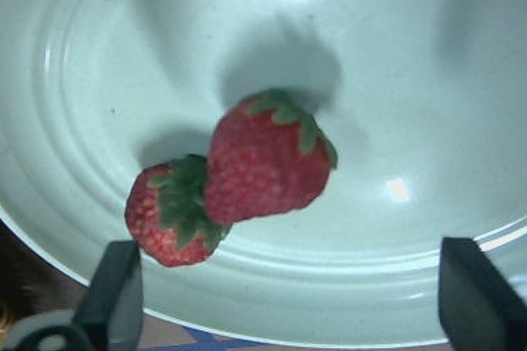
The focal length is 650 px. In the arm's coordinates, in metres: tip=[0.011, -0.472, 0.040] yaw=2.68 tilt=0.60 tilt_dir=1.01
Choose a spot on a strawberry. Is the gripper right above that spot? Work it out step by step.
Strawberry: pixel (271, 156)
Where the gripper would land: (292, 210)
Error right in the image ≈ -0.006 m
Error up in the image ≈ 0.016 m
Image right, in the arm's axes = (cos(yaw), sin(yaw)) = (cos(2.68), sin(2.68)) = (-0.895, 0.445)
Image up, in the arm's axes = (-sin(yaw), cos(yaw)) = (-0.445, -0.895)
Move = error right * image right + error up * image up = -0.006 * (-0.895, 0.445) + 0.016 * (-0.445, -0.895) = (-0.002, -0.017) m
Target = tip + move = (0.011, -0.472) + (-0.002, -0.017) = (0.009, -0.489) m
Length of the move = sqrt((-0.002)^2 + (-0.017)^2) = 0.017 m
Lined up (within 0.02 m)? 0.017 < 0.02, so yes
